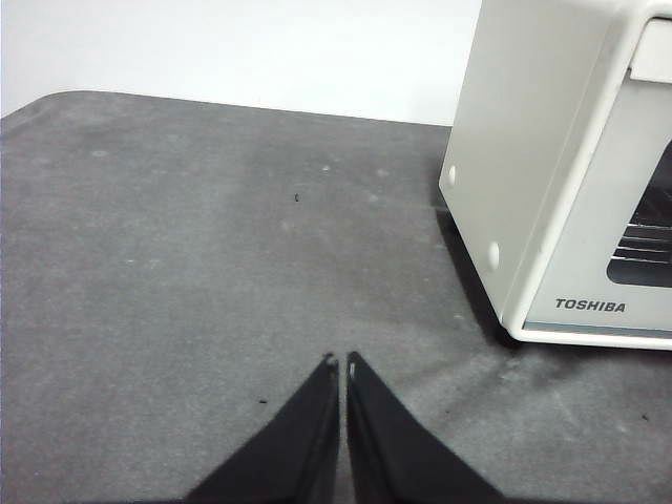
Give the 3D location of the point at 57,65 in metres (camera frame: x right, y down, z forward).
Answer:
(-0.382, -0.249, 0.637)

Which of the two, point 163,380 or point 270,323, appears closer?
point 163,380

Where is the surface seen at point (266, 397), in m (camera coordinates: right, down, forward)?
(-0.042, 0.078, 0.258)

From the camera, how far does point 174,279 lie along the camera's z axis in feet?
1.095

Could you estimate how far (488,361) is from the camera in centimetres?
29.8

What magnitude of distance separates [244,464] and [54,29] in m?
0.721

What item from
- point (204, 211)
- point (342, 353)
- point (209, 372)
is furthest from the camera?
point (204, 211)

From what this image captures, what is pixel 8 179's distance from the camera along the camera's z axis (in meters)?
0.431

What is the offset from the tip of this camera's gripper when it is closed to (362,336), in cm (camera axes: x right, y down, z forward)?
(1.1, 2.4, 18.3)

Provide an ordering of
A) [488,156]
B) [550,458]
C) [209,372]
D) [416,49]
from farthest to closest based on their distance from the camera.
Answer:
[416,49] > [488,156] > [209,372] > [550,458]

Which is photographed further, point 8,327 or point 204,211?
point 204,211

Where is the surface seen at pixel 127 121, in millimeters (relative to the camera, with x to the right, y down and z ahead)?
(-263, -160, 584)

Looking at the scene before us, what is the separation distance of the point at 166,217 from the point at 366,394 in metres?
0.349

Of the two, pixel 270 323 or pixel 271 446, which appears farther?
pixel 270 323

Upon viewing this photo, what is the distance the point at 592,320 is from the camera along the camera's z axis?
277mm

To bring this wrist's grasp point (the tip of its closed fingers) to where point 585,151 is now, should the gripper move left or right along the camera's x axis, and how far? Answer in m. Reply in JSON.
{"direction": "right", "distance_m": 0.108}

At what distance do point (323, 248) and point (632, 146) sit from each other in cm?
23.1

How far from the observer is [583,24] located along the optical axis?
0.719 feet

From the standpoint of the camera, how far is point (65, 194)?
41.8 centimetres

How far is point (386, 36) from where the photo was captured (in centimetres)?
63.4

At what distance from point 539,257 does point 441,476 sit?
0.204 metres

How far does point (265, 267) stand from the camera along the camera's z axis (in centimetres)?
35.9

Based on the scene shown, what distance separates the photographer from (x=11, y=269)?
1.068 ft

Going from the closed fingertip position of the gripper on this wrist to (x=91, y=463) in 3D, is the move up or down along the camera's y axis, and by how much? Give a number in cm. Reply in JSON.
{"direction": "down", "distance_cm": 6.6}

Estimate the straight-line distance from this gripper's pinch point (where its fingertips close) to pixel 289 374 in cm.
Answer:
15.9

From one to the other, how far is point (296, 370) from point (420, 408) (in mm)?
73

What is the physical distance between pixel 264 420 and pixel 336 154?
0.380 meters
